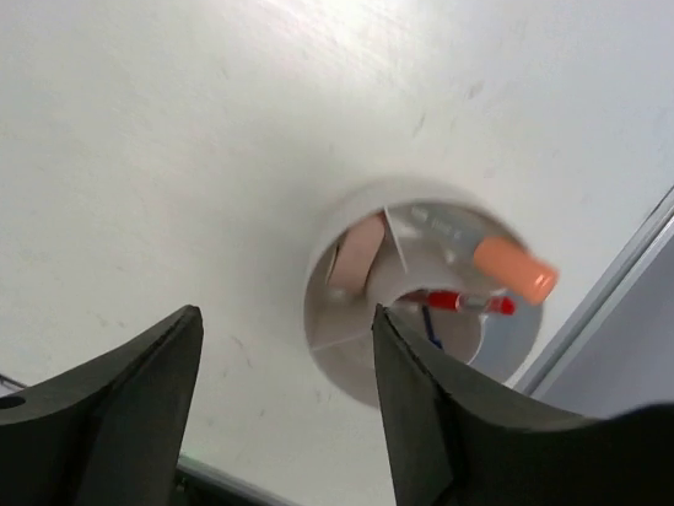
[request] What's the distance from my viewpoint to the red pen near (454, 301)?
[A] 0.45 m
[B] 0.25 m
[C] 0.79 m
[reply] B
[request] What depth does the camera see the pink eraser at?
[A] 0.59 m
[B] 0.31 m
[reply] B
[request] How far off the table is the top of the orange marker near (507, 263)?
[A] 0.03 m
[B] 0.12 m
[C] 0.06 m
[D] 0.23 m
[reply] B
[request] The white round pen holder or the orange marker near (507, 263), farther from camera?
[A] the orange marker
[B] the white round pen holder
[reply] B
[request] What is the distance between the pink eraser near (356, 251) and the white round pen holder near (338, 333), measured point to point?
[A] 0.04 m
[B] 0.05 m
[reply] B
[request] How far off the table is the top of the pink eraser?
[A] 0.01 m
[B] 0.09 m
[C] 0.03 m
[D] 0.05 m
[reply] B
